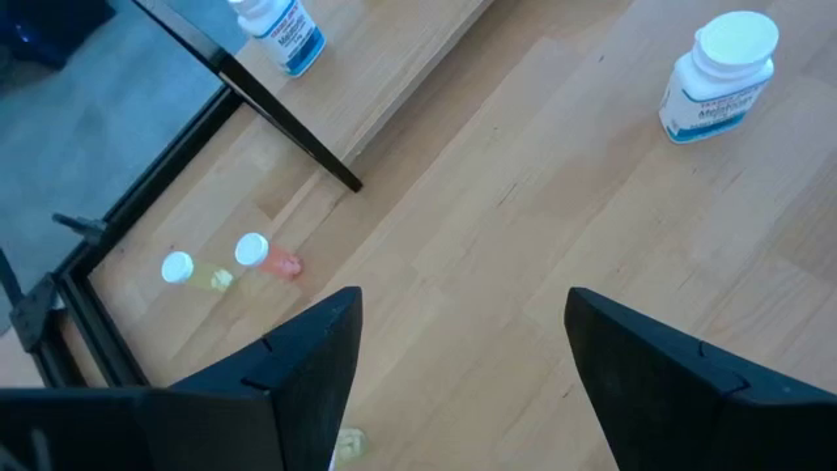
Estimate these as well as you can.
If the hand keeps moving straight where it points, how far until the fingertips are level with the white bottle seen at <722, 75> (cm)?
17.7 centimeters
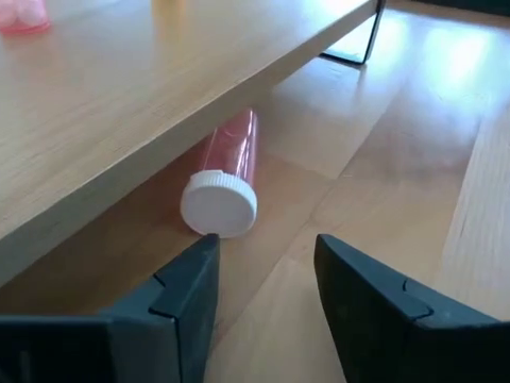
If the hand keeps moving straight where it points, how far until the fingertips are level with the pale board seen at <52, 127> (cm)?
1.2 centimeters
